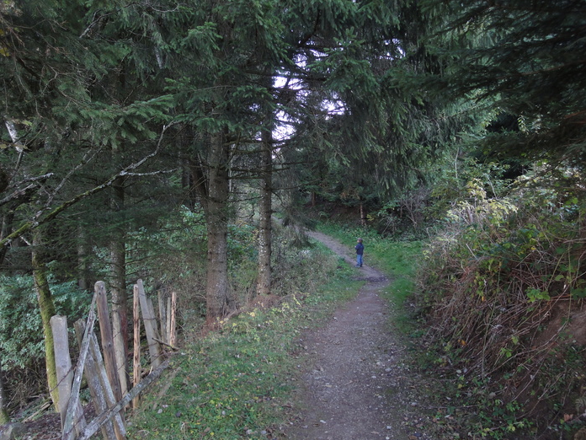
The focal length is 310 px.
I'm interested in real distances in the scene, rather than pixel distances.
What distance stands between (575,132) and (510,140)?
0.50 meters

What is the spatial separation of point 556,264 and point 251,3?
5593 millimetres

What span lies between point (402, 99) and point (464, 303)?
389cm

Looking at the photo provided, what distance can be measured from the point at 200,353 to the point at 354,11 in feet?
21.5

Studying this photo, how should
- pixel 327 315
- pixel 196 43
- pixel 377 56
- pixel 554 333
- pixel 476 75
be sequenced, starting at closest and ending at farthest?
pixel 476 75
pixel 554 333
pixel 196 43
pixel 377 56
pixel 327 315

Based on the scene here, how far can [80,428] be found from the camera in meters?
3.24

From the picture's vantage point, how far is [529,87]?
2.85 metres

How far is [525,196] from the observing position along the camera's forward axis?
6.04m

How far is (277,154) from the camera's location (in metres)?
8.35

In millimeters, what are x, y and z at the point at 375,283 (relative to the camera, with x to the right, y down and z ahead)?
(3255, 2496, 12201)

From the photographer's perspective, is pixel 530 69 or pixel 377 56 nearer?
pixel 530 69

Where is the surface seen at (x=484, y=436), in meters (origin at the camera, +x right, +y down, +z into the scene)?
(2.07, 2.34, 3.36)

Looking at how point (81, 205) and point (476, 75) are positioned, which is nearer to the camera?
point (476, 75)

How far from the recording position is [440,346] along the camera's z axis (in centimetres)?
550

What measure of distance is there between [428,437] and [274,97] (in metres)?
5.74

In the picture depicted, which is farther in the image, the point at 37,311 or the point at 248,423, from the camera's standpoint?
the point at 37,311

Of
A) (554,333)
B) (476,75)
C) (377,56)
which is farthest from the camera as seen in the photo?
(377,56)

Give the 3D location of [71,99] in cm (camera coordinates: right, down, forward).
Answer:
(-248, -136, 349)

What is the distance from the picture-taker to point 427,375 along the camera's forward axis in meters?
4.90

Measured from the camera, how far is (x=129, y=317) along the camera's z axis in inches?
350

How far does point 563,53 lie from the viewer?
245cm

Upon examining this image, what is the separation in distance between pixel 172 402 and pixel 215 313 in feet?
11.7

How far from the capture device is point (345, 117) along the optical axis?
649 centimetres
